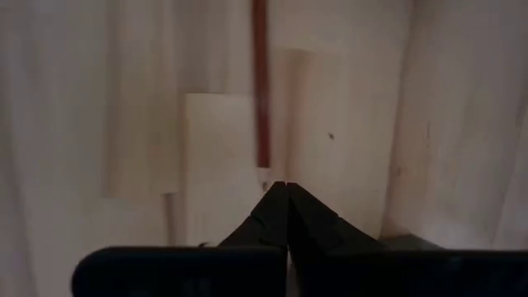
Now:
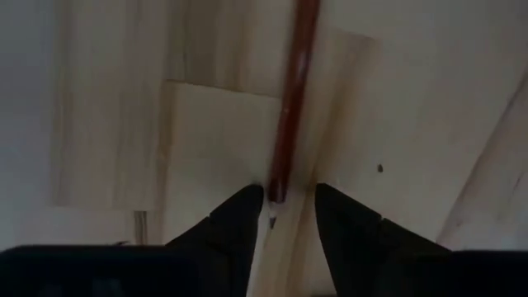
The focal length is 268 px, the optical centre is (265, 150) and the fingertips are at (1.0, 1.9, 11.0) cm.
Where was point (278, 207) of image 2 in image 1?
[267, 172]
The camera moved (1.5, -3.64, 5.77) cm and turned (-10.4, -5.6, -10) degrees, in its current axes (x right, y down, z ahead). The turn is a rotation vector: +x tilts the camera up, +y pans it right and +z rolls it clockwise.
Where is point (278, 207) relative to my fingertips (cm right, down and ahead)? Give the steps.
Same point in image 1: (267, 172)
Lens distortion: small
Corrected for the turn = (267, 172) rotated by (10.4, 5.6, 10) degrees = (294, 126)
Disparity in y = 126 - 207 = -81 px
Pixels from centre = 126 - 150 = -24 px
Depth = (focal length · move down - pixels from centre · move ahead) / disparity = (268 · (-3.64) - (-24) · 5.77) / (-81) = (-975.52 - (-138.48)) / (-81) = -837.04 / (-81) = 10.3 cm
Right of the camera = (x - centre x) · depth / focal length = (278 - 265) · 10.3 / 268 = 0.5 cm
Down from the camera = (y - centre y) · depth / focal length = (207 - 150) · 10.3 / 268 = 2.2 cm
Offset = (right, down, depth) - fingertips = (0.5, 2.2, 10.3) - (1.0, 1.9, 11.0) = (-0.5, 0.3, -0.7) cm
Would closing now pinch that exact spot? yes
